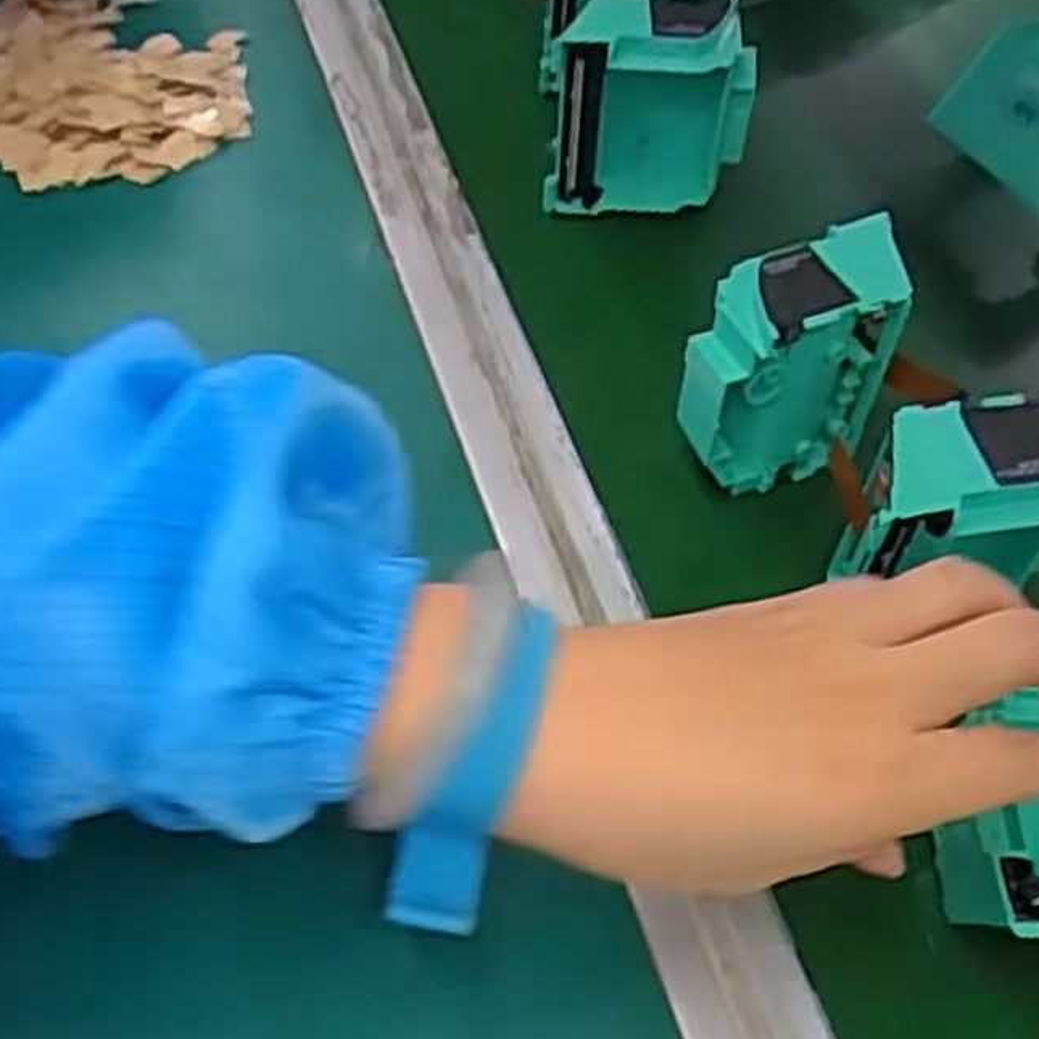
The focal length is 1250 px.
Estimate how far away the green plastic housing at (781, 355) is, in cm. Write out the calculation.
Edges: (885, 214), (727, 493)
Physical span ≈ 10.7 cm
Span in pixels = √((885 − 727)² + (493 − 214)²) = 321 px
Depth = focal length × physical span ÷ span in pixels = 1250 × 10.7 ÷ 321 = 41.7 cm
